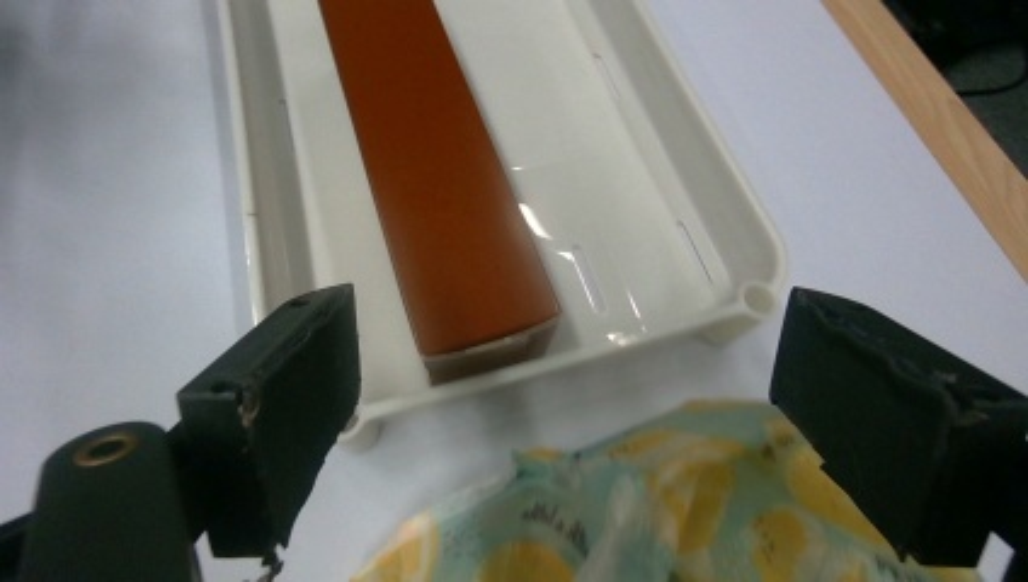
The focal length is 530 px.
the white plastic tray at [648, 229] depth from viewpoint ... 257 mm
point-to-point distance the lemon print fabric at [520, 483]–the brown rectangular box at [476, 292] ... 62 mm
